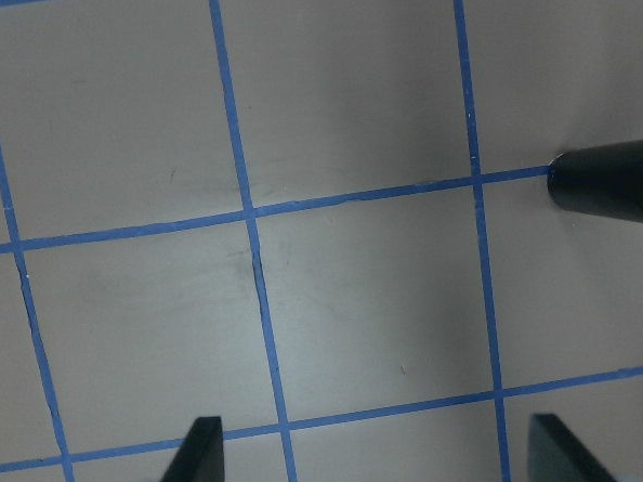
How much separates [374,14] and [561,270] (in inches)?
13.15

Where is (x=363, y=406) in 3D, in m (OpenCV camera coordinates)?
(0.046, 0.184, 0.553)

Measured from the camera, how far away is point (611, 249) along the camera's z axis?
53.5cm

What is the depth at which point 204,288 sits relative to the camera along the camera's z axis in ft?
1.75

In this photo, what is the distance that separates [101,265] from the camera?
53.0 centimetres

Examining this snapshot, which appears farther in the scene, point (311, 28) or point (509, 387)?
point (509, 387)

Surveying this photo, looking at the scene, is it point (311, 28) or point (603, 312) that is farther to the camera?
point (603, 312)

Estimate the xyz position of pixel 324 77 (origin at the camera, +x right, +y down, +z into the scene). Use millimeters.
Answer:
(3, -166, 509)

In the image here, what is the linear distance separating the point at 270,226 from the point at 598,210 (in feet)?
1.03

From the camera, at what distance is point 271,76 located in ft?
1.67

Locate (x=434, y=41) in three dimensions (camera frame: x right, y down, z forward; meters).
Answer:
(0.115, -0.202, 0.506)

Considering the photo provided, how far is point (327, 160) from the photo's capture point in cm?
52.0

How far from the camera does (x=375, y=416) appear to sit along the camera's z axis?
555mm

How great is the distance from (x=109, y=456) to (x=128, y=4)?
476 millimetres

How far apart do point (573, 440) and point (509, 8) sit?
0.49 m

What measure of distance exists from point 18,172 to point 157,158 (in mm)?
141

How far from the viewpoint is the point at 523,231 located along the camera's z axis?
53.2 cm

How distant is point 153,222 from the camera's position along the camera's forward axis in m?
0.53

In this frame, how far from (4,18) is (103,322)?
0.32 metres

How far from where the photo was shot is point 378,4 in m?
0.50
